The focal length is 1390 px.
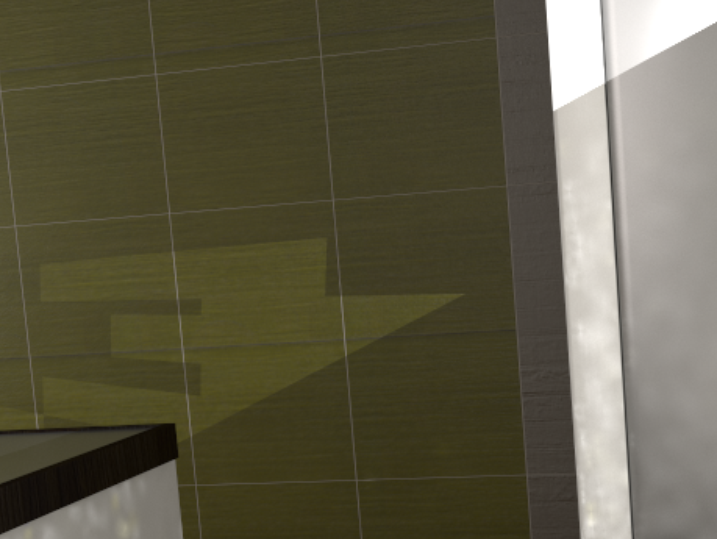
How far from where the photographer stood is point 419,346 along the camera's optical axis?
4.07 m

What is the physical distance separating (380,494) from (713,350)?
116 inches

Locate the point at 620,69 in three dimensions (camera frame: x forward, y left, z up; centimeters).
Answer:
(127, -24, 18)

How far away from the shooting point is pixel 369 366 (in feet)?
13.5

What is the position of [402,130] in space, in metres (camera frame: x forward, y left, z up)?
(4.05, -0.13, 0.40)

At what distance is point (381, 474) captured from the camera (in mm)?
4118

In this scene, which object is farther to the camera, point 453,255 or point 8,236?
point 8,236

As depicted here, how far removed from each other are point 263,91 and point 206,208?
39 centimetres

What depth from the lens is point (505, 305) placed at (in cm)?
399

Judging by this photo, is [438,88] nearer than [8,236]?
Yes

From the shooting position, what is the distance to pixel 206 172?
423 centimetres

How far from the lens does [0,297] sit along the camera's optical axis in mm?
4453

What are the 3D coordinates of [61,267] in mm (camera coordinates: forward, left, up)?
(4385, 920, 1)

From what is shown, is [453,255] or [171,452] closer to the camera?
[171,452]

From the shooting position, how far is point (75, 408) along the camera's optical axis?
440cm

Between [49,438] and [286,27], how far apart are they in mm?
2291

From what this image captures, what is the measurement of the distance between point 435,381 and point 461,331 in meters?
0.17

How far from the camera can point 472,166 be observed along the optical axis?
157 inches

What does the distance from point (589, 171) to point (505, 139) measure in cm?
270

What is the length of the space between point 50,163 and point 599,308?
3322 mm

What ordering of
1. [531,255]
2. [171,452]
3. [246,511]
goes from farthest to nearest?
1. [246,511]
2. [531,255]
3. [171,452]

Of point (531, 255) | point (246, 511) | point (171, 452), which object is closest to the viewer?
point (171, 452)

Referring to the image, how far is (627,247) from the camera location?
4.20 feet
